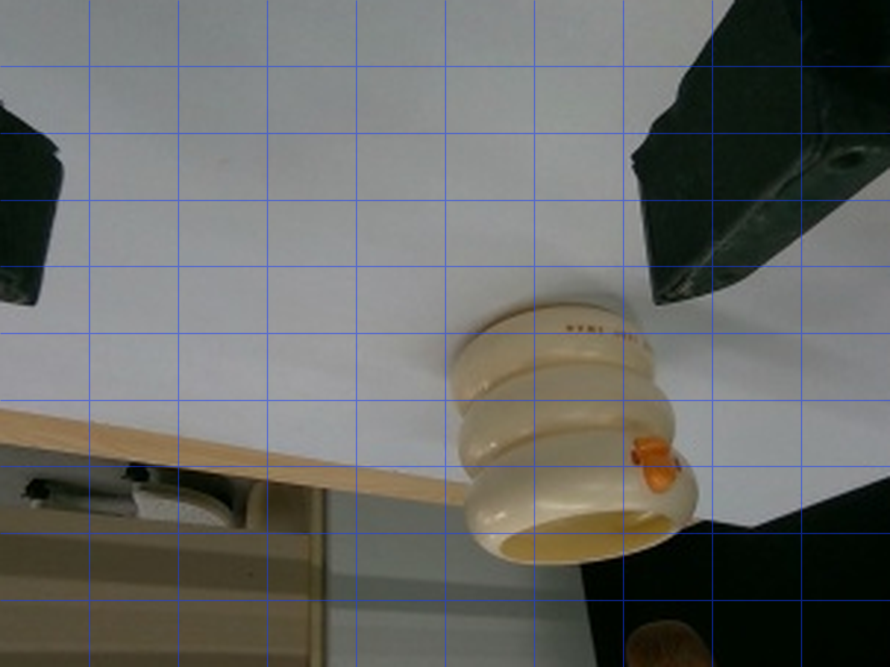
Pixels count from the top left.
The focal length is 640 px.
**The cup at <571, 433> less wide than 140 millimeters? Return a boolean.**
True

